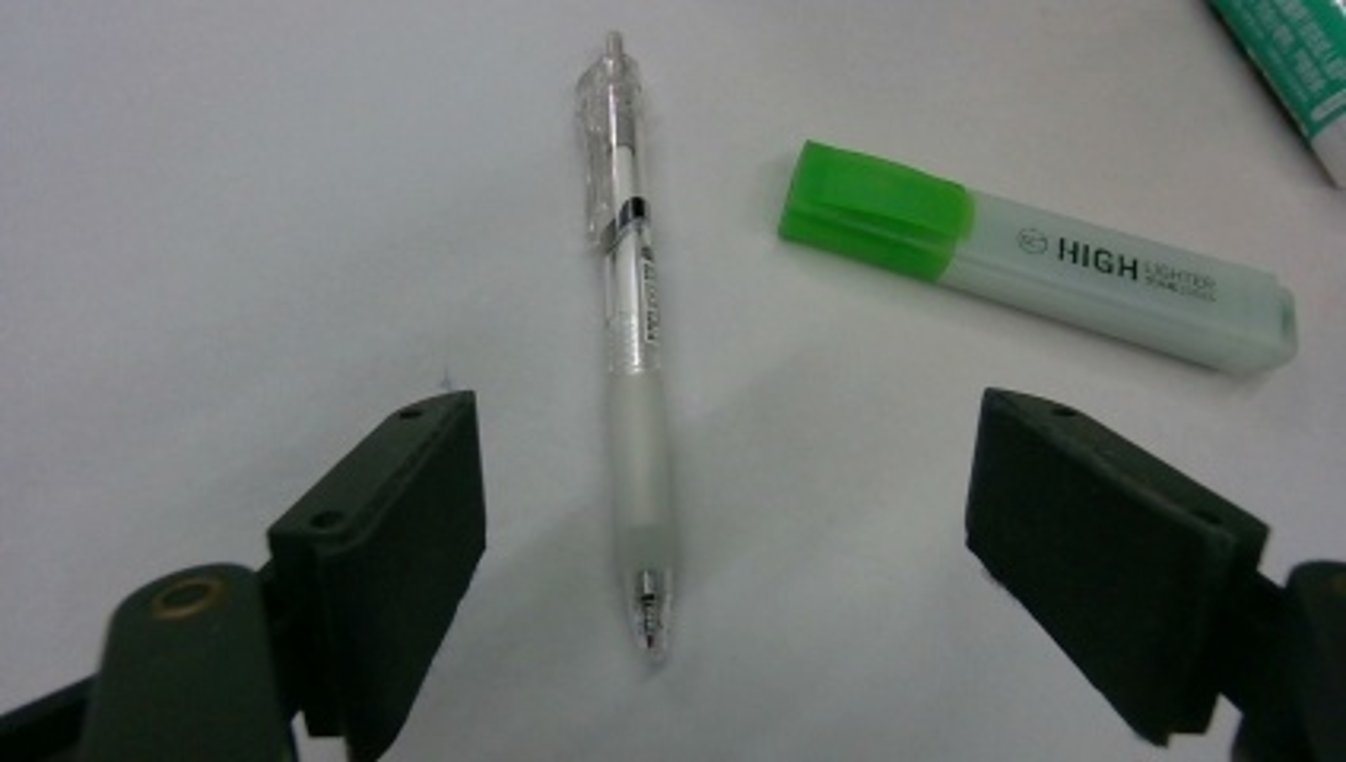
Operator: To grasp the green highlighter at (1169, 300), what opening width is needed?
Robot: I'd put it at 0.022 meters.
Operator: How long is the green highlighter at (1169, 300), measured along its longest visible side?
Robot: It's 0.118 meters long.
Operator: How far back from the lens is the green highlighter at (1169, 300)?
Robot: It's about 0.154 meters away.
